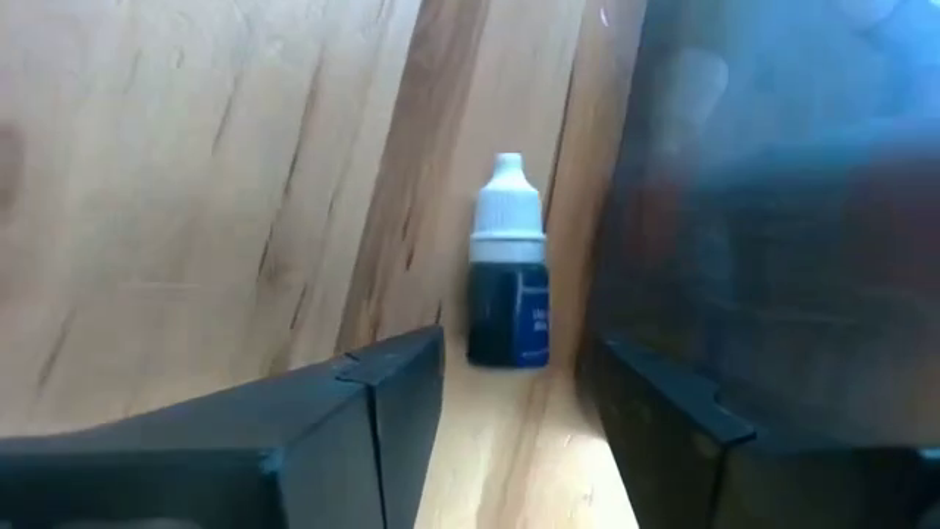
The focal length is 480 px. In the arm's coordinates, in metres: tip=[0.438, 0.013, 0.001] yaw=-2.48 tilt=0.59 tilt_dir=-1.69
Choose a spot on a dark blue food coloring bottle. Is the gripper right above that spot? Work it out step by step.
Dark blue food coloring bottle: at (511, 300)
Spot straight below the gripper: (523, 348)
Gap right in the image ~ -0.004 m
Gap up in the image ~ 0.011 m
Image right, in the arm's axes = (cos(yaw), sin(yaw)) = (cos(-2.48), sin(-2.48)) = (-0.789, -0.614)
Image up, in the arm's axes = (-sin(yaw), cos(yaw)) = (0.614, -0.789)
Move = gap right * image right + gap up * image up = -0.004 * (-0.789, -0.614) + 0.011 * (0.614, -0.789) = (0.010, -0.006) m
Goal = tip + move = (0.438, 0.013) + (0.010, -0.006) = (0.448, 0.007) m
Distance to move = sqrt(0.010**2 + (-0.006)**2) = 0.012 m
Lined up (within 0.02 m)? 0.012 < 0.02, so yes
